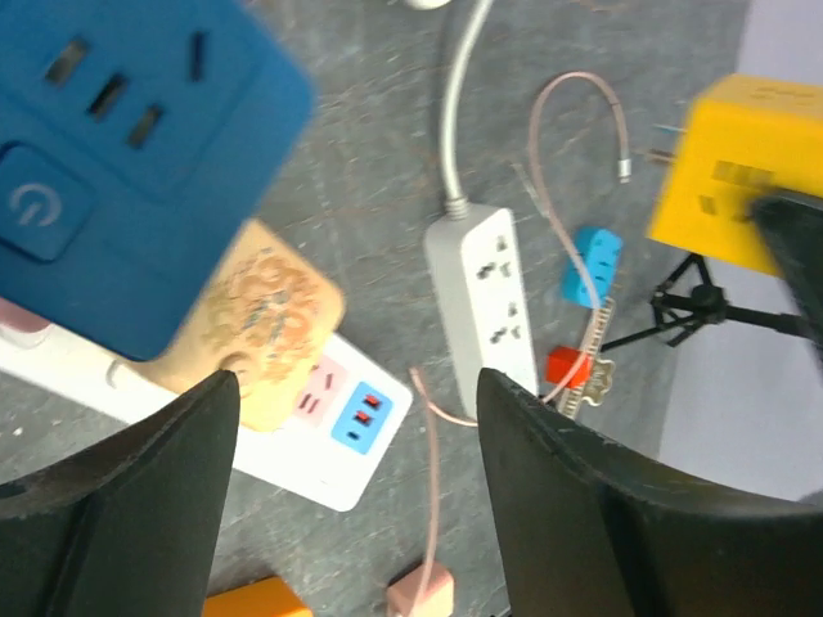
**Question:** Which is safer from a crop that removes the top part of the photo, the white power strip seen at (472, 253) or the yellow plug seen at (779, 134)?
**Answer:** The white power strip.

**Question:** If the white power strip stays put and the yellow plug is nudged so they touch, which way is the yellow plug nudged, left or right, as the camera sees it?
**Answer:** Left.

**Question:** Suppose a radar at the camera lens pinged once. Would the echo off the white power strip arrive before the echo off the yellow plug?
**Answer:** No.

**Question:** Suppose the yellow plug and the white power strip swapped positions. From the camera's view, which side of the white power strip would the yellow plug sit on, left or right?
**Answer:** Left.

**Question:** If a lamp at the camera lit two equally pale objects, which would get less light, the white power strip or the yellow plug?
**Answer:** The white power strip.

